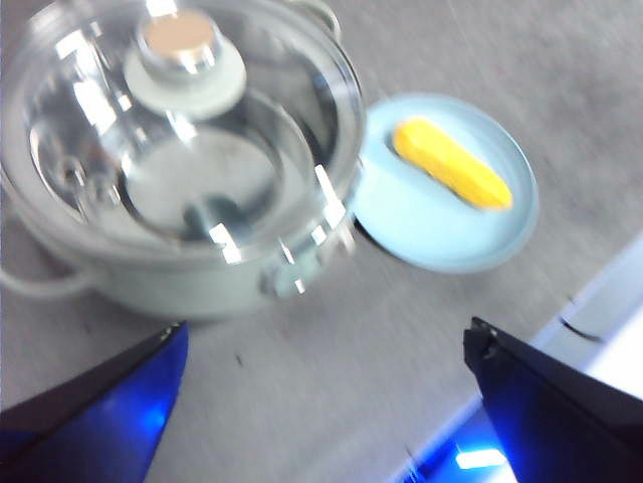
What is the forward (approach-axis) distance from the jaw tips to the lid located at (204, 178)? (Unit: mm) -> 287 mm
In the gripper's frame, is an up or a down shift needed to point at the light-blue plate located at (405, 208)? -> down
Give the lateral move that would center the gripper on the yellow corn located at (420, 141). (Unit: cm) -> right by 8.9 cm
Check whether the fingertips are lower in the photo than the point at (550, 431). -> no
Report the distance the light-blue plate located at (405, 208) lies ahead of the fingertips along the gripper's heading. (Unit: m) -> 0.315 m
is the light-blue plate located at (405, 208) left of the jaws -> no
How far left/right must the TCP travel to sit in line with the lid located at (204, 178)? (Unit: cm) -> left by 11.1 cm
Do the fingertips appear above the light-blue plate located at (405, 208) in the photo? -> no
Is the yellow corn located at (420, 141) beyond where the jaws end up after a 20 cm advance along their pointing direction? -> yes
